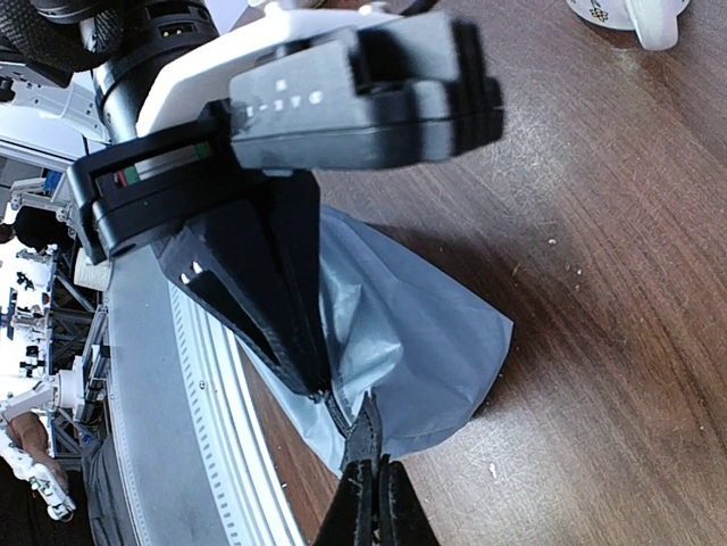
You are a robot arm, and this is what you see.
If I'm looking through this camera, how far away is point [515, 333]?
~18.9 centimeters

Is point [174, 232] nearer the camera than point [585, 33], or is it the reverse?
Point [174, 232]

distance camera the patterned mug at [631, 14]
~11.1 centimeters

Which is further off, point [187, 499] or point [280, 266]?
Point [187, 499]

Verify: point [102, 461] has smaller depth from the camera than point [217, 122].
No

